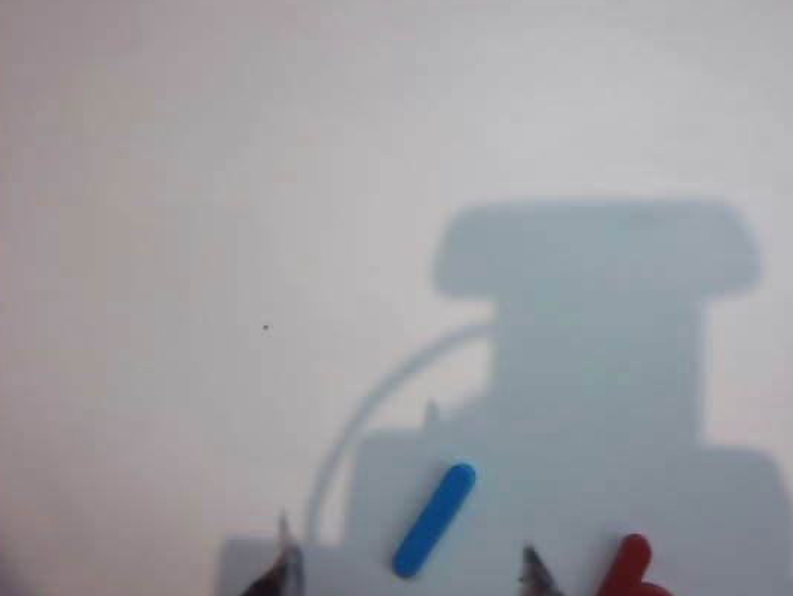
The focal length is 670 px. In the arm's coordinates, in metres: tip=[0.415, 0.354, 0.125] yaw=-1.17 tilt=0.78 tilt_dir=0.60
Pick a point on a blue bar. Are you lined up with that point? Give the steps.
Blue bar: at (432, 520)
Going straight down, the gripper lands at: (501, 509)
Error right in the image ≈ -0.017 m
Error up in the image ≈ -0.004 m
Image right, in the arm's axes = (cos(yaw), sin(yaw)) = (cos(-1.17), sin(-1.17)) = (0.390, -0.921)
Image up, in the arm's axes = (-sin(yaw), cos(yaw)) = (0.921, 0.390)
Move = error right × image right + error up × image up = -0.017 × (0.390, -0.921) + (-0.004) × (0.921, 0.390) = (-0.010, 0.014) m
Target = tip + move = (0.415, 0.354) + (-0.010, 0.014) = (0.405, 0.368) m
Distance to move = √((-0.010)² + 0.014²) = 0.017 m
Lined up (within 0.02 m)? 0.017 < 0.02, so yes
